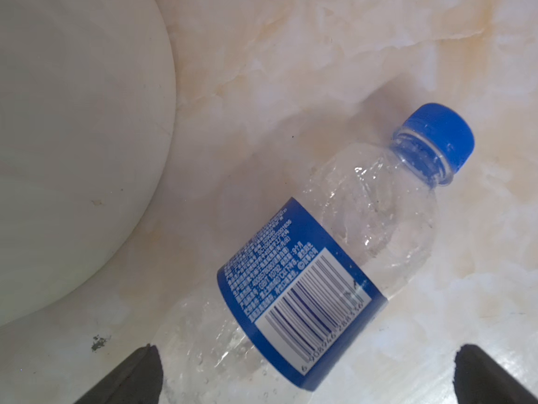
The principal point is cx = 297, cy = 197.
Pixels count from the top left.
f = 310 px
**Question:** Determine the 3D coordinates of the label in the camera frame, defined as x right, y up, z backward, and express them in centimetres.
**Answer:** 0.0, -3.6, -10.5

